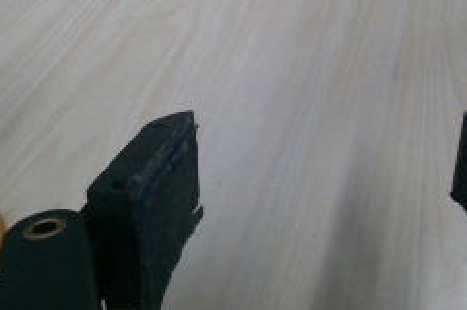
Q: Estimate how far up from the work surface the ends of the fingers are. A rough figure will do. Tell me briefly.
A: The tool tip's height over the work surface is 3 in.
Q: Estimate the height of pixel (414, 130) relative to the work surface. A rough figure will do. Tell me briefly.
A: Measured up from the work surface, pixel (414, 130) is at 0 in.
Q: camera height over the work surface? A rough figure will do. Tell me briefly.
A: The camera is 7 in above the work surface.
